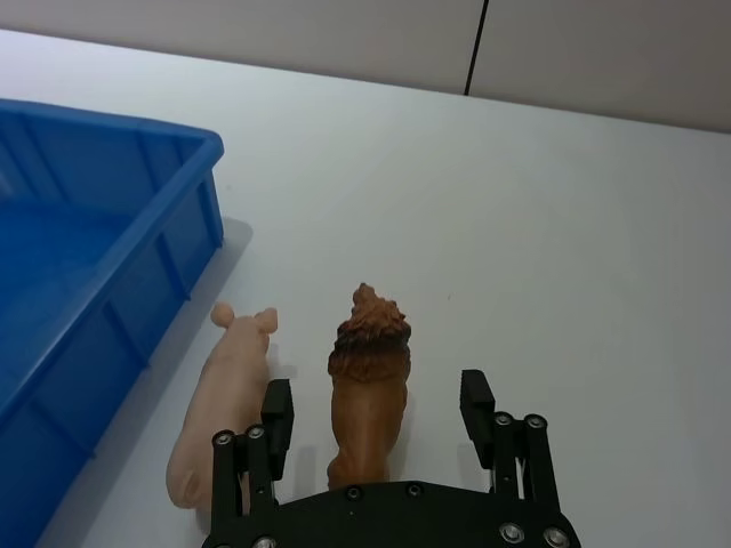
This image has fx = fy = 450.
Operator: Farther one, the table located at (594,227) or the spot at pixel (440,466)?
A) the spot at pixel (440,466) B) the table located at (594,227)
Robot: B)
Operator: How far is the table located at (594,227) to the spot at pixel (560,232)?
A) 0.016m B) 0.031m
Robot: B)
Operator: What is the true 3D distance from the spot at pixel (262,475) to the spot at pixel (728,271)?
A) 0.358m B) 0.249m
Robot: A)
Operator: Camera distance of the spot at pixel (681,347)?
A) 0.183m B) 0.274m
Robot: B)
Operator: Which is at a greater distance from the camera, the spot at pixel (553,404) or the spot at pixel (560,232)?
A) the spot at pixel (560,232) B) the spot at pixel (553,404)
Robot: A)
Operator: distance from camera to the spot at pixel (728,271)?
A) 0.325m B) 0.206m
Robot: A)
